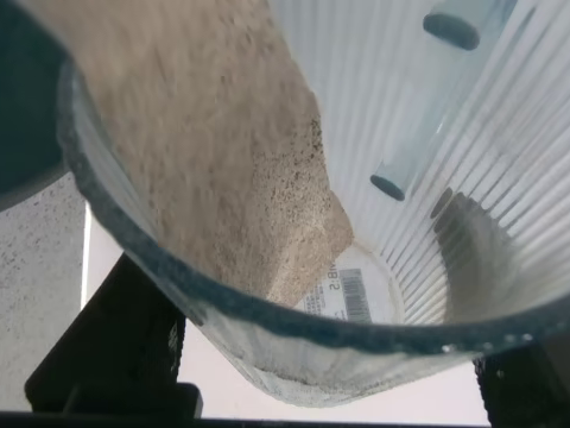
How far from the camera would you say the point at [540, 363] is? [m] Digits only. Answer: 0.072
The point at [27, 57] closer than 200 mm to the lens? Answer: yes
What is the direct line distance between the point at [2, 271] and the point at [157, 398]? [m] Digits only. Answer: 0.258
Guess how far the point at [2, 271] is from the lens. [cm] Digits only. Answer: 25.8
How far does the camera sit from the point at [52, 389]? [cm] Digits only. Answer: 6.4
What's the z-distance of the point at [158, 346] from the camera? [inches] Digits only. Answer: 3.1
